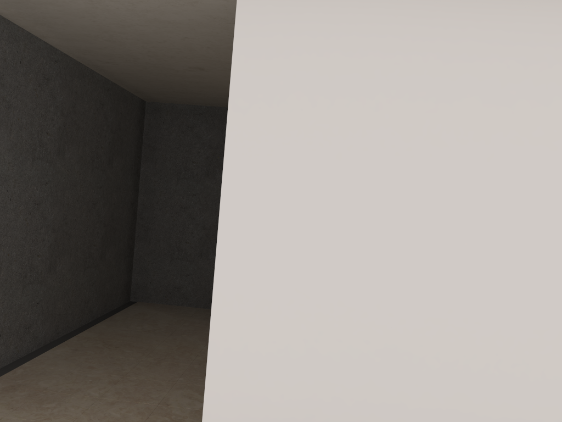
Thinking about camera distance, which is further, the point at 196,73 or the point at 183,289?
the point at 183,289

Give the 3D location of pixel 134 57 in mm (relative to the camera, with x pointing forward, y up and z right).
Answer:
(4058, 1279, -1219)

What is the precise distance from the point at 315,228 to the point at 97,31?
7.78ft

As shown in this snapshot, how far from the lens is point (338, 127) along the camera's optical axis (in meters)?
2.13

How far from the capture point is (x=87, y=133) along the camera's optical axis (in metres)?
4.63

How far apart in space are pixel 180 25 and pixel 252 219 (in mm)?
1690

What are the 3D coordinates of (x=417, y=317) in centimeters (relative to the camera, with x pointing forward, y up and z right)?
(211, -46, 59)

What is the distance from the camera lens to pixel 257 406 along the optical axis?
2.17m

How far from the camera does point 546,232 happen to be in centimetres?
207

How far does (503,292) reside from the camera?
6.84 feet

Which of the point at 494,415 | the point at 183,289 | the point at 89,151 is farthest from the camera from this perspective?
the point at 183,289

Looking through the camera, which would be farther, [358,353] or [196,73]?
[196,73]

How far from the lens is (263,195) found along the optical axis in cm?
216

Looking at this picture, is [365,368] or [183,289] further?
[183,289]

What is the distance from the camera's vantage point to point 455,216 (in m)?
2.10

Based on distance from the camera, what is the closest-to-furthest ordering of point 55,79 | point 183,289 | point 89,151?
1. point 55,79
2. point 89,151
3. point 183,289

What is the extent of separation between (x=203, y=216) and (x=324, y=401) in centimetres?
411

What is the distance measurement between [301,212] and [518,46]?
45.6 inches

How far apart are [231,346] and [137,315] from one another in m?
3.58

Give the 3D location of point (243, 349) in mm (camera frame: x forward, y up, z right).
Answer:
(2174, -617, -165)

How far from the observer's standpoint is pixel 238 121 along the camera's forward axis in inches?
85.1

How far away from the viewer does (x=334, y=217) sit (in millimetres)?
2135

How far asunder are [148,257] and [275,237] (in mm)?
4275
